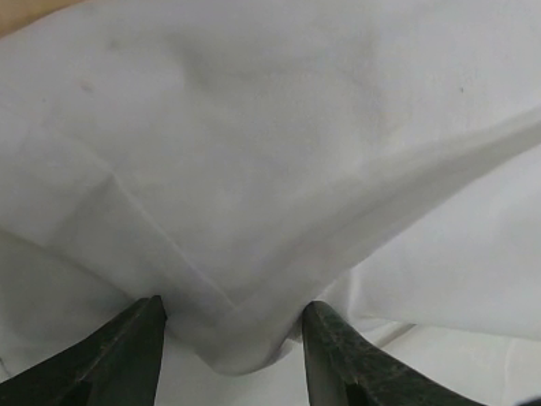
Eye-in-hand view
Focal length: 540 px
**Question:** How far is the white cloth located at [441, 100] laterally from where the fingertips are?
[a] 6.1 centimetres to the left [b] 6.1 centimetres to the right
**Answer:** b

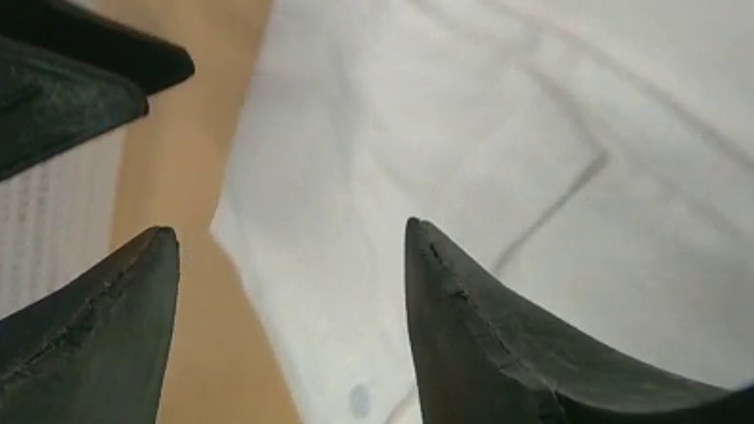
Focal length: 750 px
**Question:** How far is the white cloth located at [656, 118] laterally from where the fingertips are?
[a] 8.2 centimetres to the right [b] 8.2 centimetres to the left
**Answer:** a

